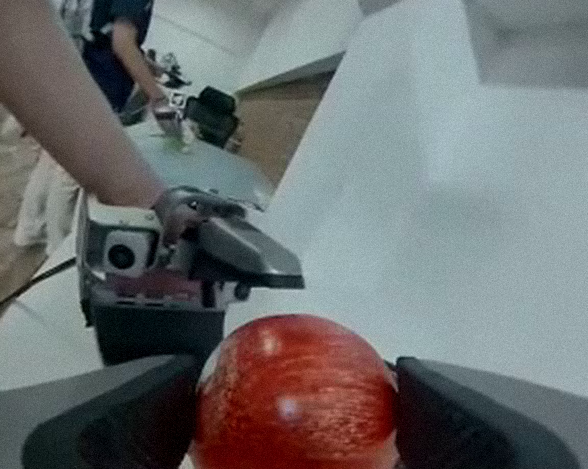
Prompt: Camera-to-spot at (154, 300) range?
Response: about 211 millimetres

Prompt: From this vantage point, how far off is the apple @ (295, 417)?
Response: about 77 millimetres

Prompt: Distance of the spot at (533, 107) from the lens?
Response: about 464 millimetres

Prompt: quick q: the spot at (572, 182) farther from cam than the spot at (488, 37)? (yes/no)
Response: no

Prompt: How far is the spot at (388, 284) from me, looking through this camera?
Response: about 684 millimetres

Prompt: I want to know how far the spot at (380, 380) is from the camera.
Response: about 90 millimetres

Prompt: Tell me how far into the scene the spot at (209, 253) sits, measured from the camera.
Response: about 202 millimetres

